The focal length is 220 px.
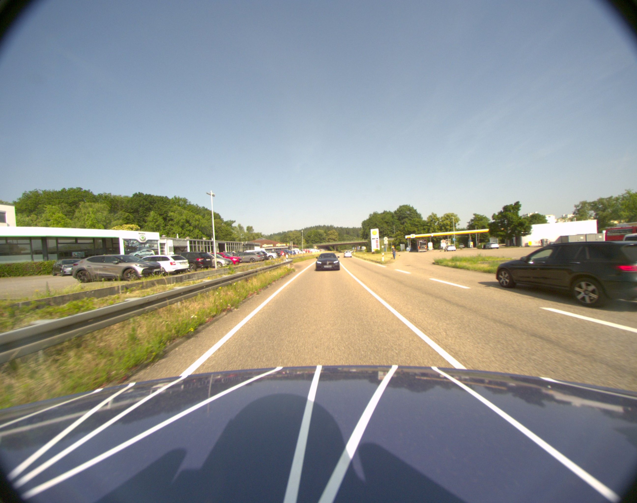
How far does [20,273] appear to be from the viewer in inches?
806

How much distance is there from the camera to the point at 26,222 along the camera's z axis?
51813 mm

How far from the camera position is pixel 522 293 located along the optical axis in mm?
7629

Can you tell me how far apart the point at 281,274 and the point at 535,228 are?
60604 mm

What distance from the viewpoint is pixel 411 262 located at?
84.1ft

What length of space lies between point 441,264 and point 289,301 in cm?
1802

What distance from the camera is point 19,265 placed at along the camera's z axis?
806 inches

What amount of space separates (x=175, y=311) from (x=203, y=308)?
0.62m

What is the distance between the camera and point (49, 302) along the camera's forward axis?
7.26 m

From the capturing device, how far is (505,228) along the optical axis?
48946 millimetres

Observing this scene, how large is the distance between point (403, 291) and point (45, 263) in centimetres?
3235

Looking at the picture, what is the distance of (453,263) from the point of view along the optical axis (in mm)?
19691

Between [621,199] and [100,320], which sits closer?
[100,320]

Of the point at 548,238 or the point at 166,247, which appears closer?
the point at 166,247

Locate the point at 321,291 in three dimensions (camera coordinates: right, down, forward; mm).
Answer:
(87, 1562, 9261)

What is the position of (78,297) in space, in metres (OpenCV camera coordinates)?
(-8.70, 1.56, 8.07)

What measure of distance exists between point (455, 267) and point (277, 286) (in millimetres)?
14636

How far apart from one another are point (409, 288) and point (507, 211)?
53.4 meters

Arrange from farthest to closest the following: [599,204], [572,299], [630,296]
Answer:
[599,204]
[572,299]
[630,296]

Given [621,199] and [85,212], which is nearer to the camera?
[621,199]

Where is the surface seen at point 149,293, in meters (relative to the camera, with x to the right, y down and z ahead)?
(-7.99, 1.86, 10.52)

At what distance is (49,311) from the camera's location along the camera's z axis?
727 centimetres

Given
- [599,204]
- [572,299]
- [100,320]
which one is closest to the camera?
[100,320]
